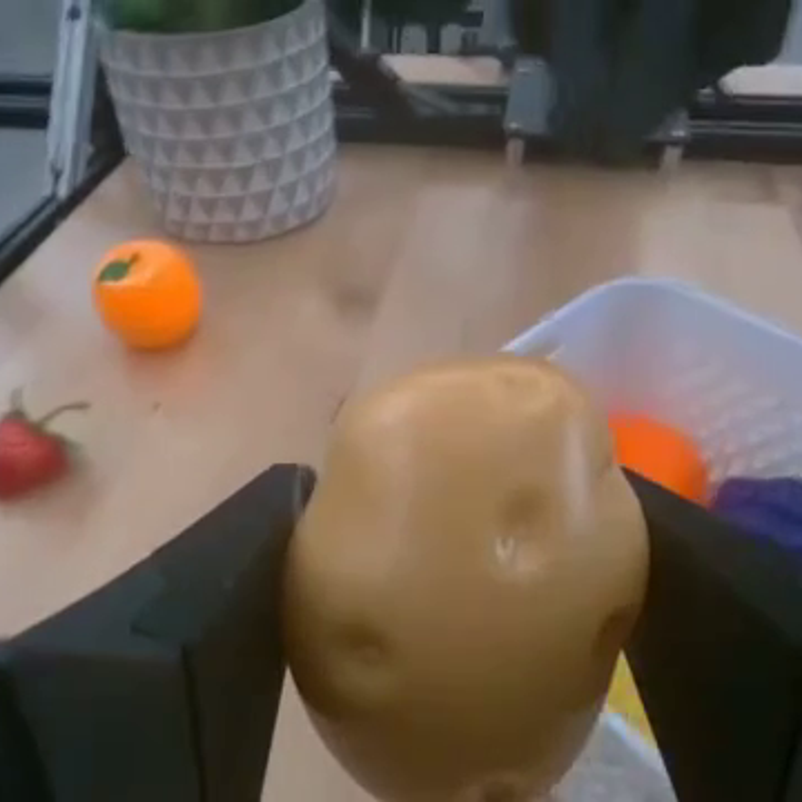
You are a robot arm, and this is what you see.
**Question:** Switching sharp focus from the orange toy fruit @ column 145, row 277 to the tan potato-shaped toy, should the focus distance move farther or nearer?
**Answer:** nearer

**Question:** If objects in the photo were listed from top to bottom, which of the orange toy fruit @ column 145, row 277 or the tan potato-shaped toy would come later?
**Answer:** the tan potato-shaped toy

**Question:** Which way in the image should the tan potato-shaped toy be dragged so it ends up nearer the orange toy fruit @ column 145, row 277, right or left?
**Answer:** left

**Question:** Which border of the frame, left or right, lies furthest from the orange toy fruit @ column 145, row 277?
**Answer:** right

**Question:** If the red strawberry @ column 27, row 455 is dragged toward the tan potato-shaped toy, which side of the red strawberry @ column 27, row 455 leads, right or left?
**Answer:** right

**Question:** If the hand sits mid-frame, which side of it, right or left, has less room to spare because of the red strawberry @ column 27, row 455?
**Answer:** left

